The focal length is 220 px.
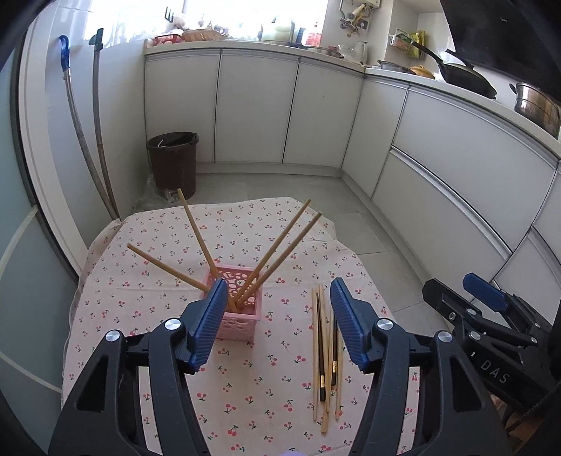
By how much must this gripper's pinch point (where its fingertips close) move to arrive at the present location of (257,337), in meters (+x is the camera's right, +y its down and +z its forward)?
(-0.035, 0.136, 0.177)

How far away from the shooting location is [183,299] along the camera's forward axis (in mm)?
334

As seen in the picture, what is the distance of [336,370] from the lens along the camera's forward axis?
0.272m

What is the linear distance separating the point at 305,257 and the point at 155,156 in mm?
803

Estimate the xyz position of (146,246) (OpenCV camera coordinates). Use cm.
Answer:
(-29.4, 3.8, 40.6)

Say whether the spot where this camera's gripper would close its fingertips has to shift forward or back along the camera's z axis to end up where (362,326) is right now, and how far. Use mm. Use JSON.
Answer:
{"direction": "back", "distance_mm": 50}

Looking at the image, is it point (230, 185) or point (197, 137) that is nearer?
point (197, 137)

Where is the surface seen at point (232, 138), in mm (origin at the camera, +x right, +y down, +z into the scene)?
(-262, -497, 1097)

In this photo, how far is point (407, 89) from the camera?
2.267ft

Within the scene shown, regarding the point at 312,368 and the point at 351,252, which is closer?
the point at 312,368

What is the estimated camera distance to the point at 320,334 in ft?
1.055

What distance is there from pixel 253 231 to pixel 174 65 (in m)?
0.974

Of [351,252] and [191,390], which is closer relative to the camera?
[191,390]

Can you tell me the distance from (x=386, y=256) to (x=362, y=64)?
4.092 ft

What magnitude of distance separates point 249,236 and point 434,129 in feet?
2.594

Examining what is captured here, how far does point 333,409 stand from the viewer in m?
0.222

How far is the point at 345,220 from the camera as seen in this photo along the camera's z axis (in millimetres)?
1058

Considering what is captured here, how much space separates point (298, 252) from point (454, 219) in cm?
60.1

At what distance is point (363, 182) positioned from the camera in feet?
3.748

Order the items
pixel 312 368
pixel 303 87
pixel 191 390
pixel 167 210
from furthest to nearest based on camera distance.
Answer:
pixel 303 87, pixel 167 210, pixel 312 368, pixel 191 390

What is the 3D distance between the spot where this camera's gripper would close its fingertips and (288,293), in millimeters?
264

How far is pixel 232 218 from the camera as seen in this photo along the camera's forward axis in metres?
0.514

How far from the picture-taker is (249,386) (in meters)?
0.243

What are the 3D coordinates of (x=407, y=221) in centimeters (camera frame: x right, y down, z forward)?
(55.6, -3.3, 83.0)

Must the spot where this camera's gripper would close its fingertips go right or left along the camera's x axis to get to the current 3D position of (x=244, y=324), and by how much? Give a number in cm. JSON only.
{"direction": "left", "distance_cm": 4.5}

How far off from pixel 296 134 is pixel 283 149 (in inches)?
4.50

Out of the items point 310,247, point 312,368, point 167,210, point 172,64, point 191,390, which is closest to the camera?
point 191,390
